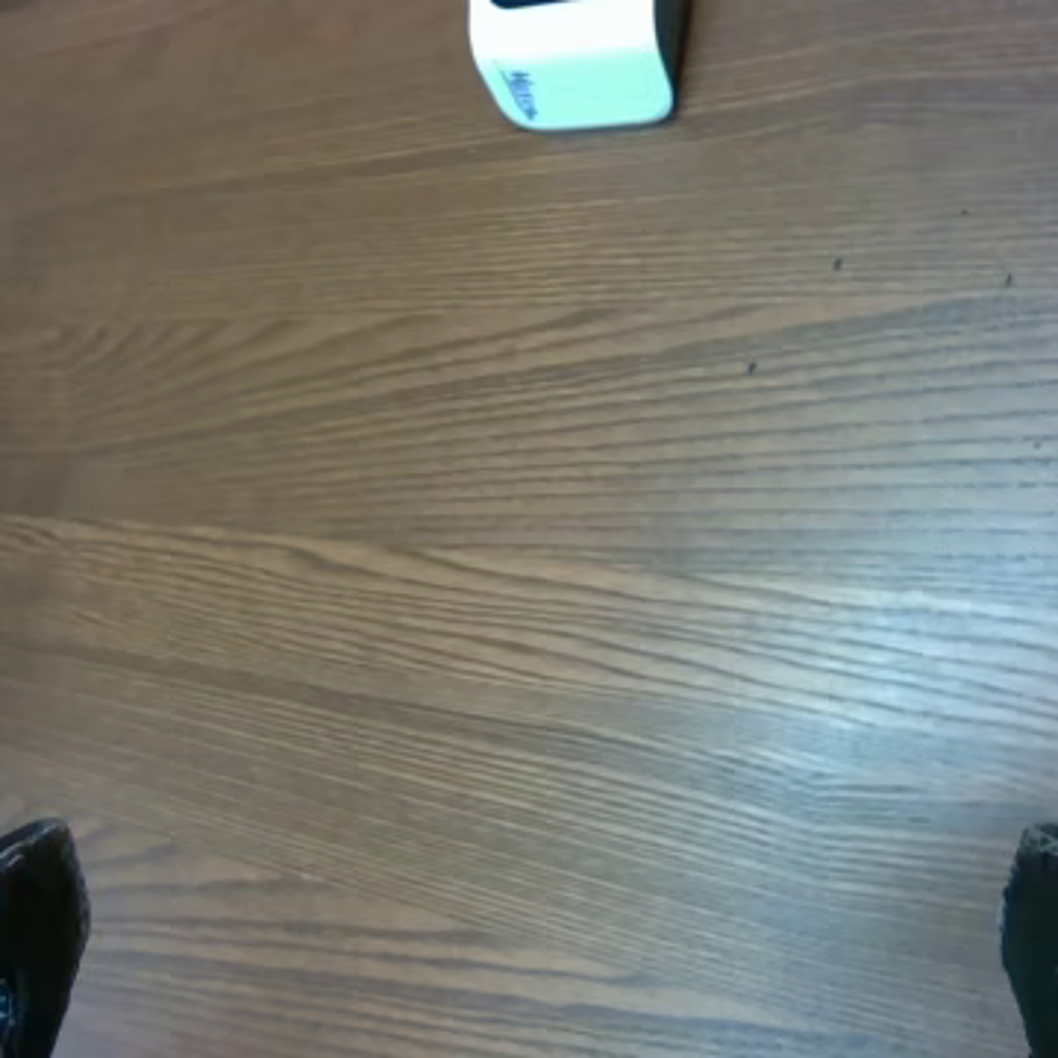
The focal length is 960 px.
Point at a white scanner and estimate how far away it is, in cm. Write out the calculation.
Location: (577, 57)
Endpoints: (477, 66), (677, 66)
Size in pixels = 677 − 477 = 200 px
Physical size ≈ 9.2 cm
Distance = focal length × physical size / size in pixels = 960 × 9.2 / 200 = 44.2 cm
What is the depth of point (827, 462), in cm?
39.1
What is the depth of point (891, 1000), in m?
0.344
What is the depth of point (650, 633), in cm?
40.7
